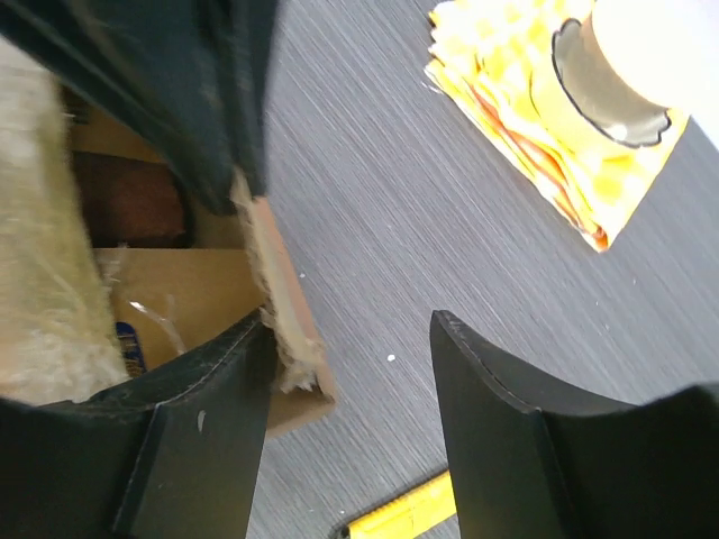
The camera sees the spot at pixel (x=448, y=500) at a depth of 27cm.
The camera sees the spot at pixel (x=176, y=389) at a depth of 8cm.
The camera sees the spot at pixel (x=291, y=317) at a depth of 11cm.
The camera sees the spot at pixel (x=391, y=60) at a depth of 38cm.
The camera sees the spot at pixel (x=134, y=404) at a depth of 7cm.
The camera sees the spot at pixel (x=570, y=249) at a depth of 38cm.
